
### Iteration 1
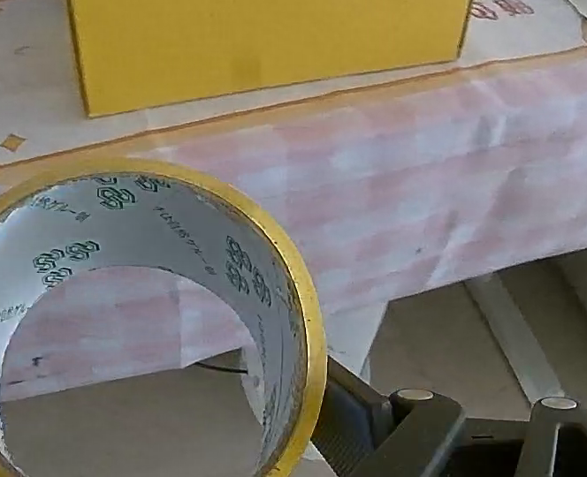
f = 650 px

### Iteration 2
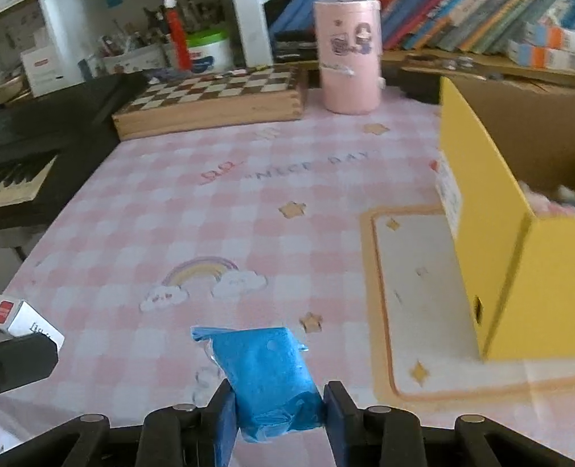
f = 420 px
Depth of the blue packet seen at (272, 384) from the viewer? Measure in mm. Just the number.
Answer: 124
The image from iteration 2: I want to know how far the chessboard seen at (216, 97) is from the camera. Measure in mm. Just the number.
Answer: 582
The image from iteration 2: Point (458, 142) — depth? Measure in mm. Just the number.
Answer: 309
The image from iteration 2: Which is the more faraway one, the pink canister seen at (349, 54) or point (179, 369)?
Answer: pink canister seen at (349, 54)
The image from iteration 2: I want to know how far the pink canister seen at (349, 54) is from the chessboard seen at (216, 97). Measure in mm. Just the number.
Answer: 195
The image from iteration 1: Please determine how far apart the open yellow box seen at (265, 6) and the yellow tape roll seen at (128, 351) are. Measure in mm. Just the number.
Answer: 237
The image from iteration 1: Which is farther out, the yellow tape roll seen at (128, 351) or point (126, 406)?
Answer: point (126, 406)
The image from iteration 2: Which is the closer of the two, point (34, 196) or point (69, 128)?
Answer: point (34, 196)
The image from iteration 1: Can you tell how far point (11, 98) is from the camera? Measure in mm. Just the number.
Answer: 350
